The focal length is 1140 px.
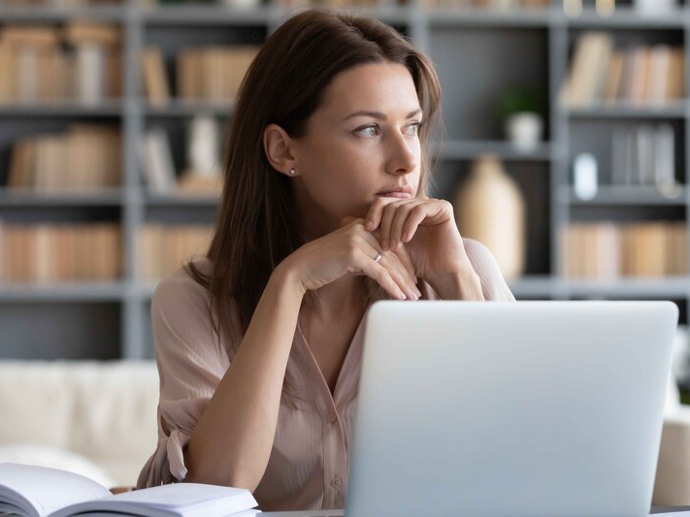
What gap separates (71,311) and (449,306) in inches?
167

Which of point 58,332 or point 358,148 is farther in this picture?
point 58,332

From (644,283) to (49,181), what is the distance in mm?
2521

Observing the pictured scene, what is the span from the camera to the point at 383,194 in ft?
5.12

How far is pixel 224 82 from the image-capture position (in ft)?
15.8

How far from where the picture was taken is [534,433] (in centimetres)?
99

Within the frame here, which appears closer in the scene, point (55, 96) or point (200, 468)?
point (200, 468)

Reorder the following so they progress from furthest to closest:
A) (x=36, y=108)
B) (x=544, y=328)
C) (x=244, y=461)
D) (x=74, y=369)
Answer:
1. (x=36, y=108)
2. (x=74, y=369)
3. (x=244, y=461)
4. (x=544, y=328)

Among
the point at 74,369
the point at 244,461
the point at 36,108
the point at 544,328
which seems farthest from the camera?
the point at 36,108

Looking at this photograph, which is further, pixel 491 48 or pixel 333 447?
pixel 491 48

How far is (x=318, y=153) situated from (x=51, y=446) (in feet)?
7.73

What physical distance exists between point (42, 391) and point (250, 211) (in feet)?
7.43

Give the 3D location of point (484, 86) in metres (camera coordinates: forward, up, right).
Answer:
(5.04, 0.76, 0.62)

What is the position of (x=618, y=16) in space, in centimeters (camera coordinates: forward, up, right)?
(480, 103, 116)

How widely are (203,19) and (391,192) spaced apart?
3438 mm

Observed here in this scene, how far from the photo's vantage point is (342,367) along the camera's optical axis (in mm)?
1591

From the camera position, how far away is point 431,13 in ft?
15.7

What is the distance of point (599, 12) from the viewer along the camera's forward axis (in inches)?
189

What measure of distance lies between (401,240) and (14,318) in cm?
391

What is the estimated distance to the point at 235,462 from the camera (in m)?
1.37

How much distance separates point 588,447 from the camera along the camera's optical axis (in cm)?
100

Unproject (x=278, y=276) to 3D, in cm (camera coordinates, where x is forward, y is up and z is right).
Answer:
(138, -2, -8)

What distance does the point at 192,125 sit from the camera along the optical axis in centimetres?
480
